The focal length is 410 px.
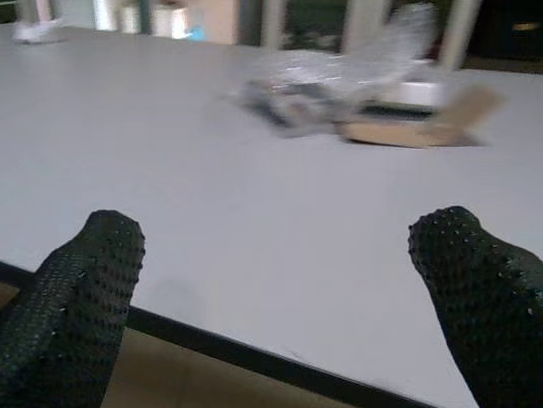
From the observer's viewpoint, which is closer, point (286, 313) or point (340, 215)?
point (286, 313)

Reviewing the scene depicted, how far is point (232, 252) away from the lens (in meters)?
0.213

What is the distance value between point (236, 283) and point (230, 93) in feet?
1.040

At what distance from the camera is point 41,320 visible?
2.33 inches

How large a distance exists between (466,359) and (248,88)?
0.376 metres

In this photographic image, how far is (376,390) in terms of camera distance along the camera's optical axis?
0.495 ft

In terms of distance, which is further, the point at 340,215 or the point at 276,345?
the point at 340,215

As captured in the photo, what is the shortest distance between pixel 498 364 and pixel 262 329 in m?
0.109

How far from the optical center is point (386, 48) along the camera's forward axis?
415mm

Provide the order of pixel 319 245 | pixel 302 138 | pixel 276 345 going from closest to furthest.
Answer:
pixel 276 345
pixel 319 245
pixel 302 138

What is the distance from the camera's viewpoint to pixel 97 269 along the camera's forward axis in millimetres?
72

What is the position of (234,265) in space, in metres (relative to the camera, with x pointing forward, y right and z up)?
(0.205, -0.019, -0.031)

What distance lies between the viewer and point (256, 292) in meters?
0.189

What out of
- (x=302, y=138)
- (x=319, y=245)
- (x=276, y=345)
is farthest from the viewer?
(x=302, y=138)

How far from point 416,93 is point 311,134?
0.419ft

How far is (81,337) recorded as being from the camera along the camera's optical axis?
0.066 m

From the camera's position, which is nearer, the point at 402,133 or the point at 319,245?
the point at 319,245

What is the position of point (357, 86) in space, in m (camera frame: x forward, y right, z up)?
(0.375, 0.078, 0.107)

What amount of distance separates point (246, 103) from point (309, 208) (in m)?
0.213

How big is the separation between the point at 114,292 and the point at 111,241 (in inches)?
0.40

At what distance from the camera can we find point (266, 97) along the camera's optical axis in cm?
39.8

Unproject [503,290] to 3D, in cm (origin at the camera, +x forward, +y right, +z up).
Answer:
(7.4, 4.1, -1.5)

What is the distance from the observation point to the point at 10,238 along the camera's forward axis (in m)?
0.207
